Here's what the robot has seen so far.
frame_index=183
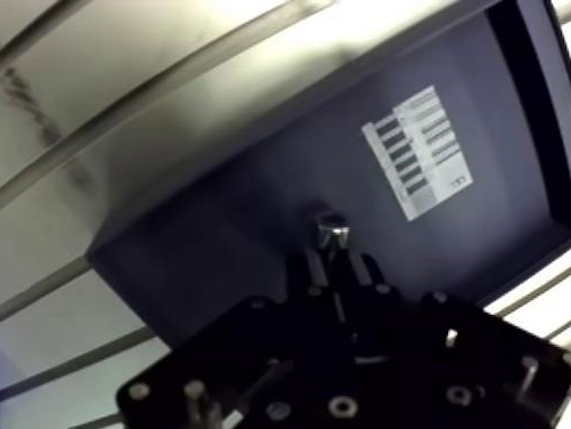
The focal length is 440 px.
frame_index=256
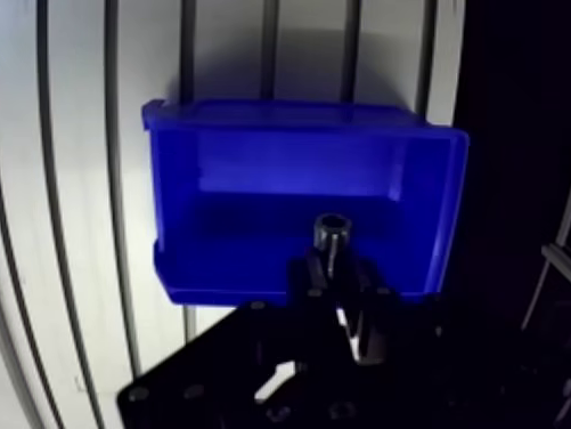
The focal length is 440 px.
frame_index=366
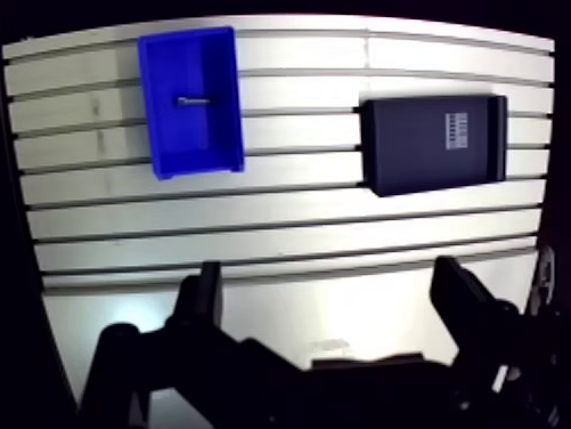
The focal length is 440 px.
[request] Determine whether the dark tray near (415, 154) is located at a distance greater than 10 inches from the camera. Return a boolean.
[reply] true
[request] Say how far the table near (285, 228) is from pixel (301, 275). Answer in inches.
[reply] 2.9
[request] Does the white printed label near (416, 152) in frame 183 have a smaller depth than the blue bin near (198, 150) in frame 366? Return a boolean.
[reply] true
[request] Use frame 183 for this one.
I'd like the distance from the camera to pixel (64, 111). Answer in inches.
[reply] 6.3
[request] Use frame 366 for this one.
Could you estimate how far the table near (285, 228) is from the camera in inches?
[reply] 23.2
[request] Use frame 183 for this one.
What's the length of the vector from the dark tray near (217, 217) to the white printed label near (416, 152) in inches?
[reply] 3.5
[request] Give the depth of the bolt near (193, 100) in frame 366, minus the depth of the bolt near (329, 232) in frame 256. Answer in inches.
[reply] 13.3
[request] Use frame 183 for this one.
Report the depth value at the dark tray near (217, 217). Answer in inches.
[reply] 7.2
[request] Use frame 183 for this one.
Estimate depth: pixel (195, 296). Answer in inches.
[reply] 7.8
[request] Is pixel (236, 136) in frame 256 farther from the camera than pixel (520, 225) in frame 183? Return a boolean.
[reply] true
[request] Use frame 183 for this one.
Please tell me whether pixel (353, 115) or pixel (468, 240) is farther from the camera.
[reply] pixel (468, 240)
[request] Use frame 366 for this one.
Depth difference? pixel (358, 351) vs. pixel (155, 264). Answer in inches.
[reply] 3.5
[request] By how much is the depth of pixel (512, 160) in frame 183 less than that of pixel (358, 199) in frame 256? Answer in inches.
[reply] 4.1
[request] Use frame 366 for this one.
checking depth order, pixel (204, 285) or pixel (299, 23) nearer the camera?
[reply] pixel (204, 285)
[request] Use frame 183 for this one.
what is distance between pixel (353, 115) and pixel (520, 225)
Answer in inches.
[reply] 4.2
